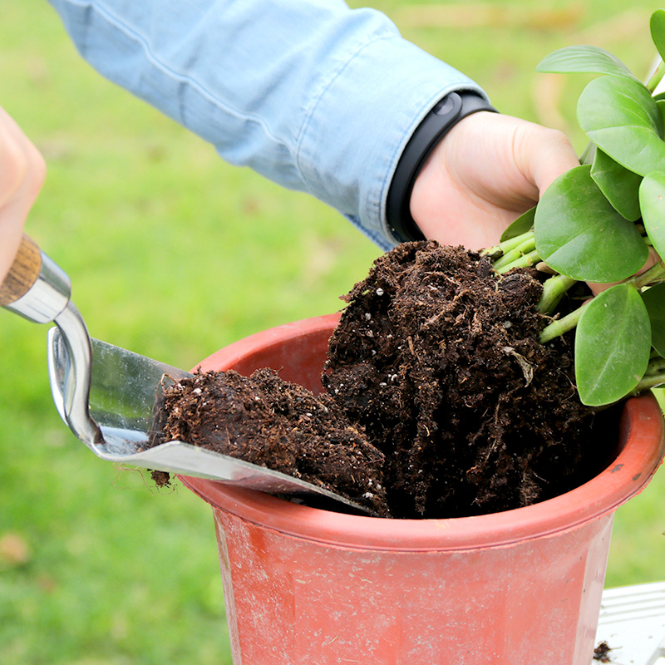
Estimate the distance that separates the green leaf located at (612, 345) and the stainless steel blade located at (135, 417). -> approximately 170 mm
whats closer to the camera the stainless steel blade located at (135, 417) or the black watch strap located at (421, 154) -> the stainless steel blade
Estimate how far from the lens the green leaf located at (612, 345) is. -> approximately 388 mm
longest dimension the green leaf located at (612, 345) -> approximately 43 mm
